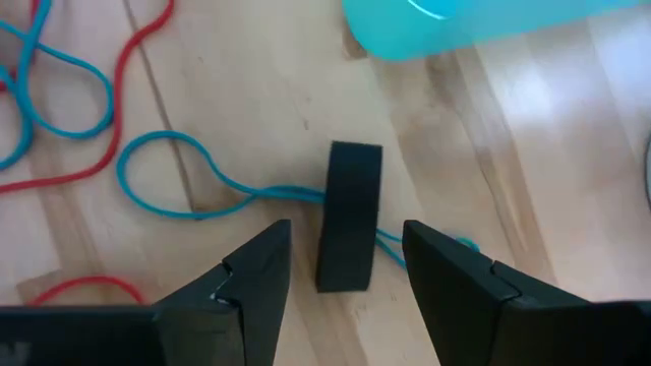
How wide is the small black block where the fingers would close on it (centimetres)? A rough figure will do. 2
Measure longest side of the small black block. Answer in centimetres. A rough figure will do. 5
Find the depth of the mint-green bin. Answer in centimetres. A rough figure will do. 11
